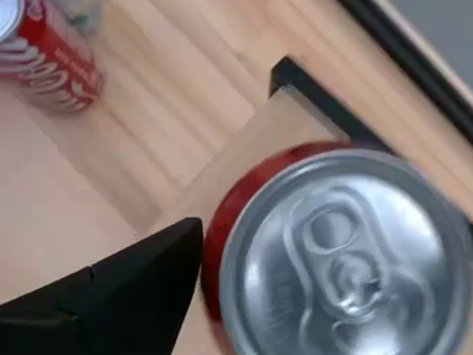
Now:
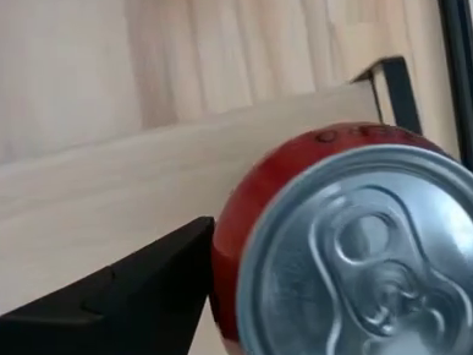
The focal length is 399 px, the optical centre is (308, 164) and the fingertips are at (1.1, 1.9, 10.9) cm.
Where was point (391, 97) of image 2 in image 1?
[303, 92]
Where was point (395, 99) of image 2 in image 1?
[307, 92]
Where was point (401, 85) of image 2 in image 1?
[305, 77]
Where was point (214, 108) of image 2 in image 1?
[185, 180]
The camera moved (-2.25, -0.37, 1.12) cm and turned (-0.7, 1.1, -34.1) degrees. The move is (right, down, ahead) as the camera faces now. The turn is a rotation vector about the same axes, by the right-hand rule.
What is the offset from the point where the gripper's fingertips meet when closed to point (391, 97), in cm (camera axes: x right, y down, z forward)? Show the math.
Match in image 1: (303, 92)
Lens distortion: small
With the camera's turn undone = (303, 92) rotated by (0.7, -1.1, 34.1) degrees = (338, 95)
Disparity in x = 338 - 391 = -53 px
Pixels from centre = 338 - 308 = 30 px
Depth = (focal length * move right - pixels from centre * move ahead) / disparity = (399 * (-2.25) - 30 * 1.12) / (-53) = (-897.75 - 33.6) / (-53) = -931.35 / (-53) = 17.6 cm
Right of the camera = (x - centre x) * depth / focal length = (391 - 308) * 17.6 / 399 = 3.7 cm
Down from the camera = (y - centre y) * depth / focal length = (97 - 164) * 17.6 / 399 = -3.0 cm
Offset = (right, down, depth) - fingertips = (3.7, -3.0, 17.6) - (1.1, 1.9, 10.9) = (2.6, -4.9, 6.7) cm
Between the fingers? no
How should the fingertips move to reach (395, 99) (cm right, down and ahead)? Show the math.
Match in image 1: (307, 92)
Lens distortion: small
With the camera's turn undone = (307, 92) rotated by (0.7, -1.1, 34.1) degrees = (342, 97)
Disparity in x = 342 - 395 = -53 px
Pixels from centre = 342 - 308 = 34 px
Depth = (focal length * move right - pixels from centre * move ahead) / disparity = (399 * (-2.25) - 34 * 1.12) / (-53) = (-897.75 - 38.08) / (-53) = -935.83 / (-53) = 17.7 cm
Right of the camera = (x - centre x) * depth / focal length = (395 - 308) * 17.7 / 399 = 3.9 cm
Down from the camera = (y - centre y) * depth / focal length = (99 - 164) * 17.7 / 399 = -2.9 cm
Offset = (right, down, depth) - fingertips = (3.9, -2.9, 17.7) - (1.1, 1.9, 10.9) = (2.8, -4.8, 6.8) cm
Between the fingers? no
